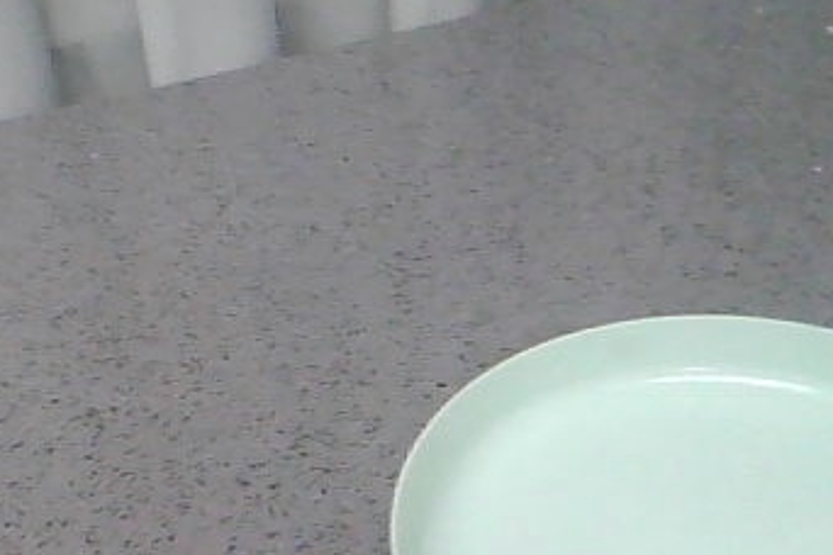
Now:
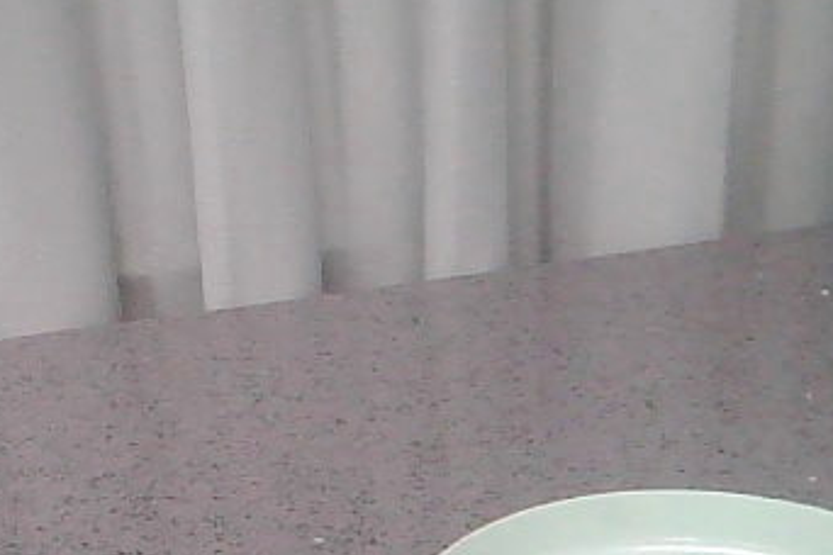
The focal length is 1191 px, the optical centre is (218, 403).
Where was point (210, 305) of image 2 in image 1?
[157, 79]
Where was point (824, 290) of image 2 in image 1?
[831, 27]
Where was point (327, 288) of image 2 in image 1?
[284, 48]
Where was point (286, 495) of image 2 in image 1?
[264, 326]
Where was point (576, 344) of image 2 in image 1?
[564, 112]
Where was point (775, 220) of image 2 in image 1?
out of view
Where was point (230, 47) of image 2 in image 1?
out of view
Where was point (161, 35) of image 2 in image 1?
out of view
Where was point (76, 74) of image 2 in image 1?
out of view
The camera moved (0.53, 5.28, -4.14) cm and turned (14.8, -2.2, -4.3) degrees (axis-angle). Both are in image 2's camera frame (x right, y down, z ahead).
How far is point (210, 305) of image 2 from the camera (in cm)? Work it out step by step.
In image 1: (157, 79)
Lens distortion: small
Without the rotation = (157, 79) rotated by (-14.8, 2.2, 4.3) degrees = (217, 392)
Shift in y = 392 - 305 = 87 px
Pixels from centre = 392 - 403 = -11 px
Depth = (focal length * move down - pixels from centre * move ahead) / shift = (1191 * 5.28 - (-11) * (-4.14)) / 87 = (6288.48 - 45.54) / 87 = 6242.94 / 87 = 71.8 cm
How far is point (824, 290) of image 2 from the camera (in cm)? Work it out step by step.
In image 1: (831, 27)
Lens distortion: small
Without the rotation = (831, 27) rotated by (-14.8, 2.2, 4.3) degrees = (878, 389)
Shift in y = 389 - 290 = 99 px
Pixels from centre = 389 - 403 = -14 px
Depth = (focal length * move down - pixels from centre * move ahead) / shift = (1191 * 5.28 - (-14) * (-4.14)) / 99 = (6288.48 - 57.96) / 99 = 6230.52 / 99 = 62.9 cm
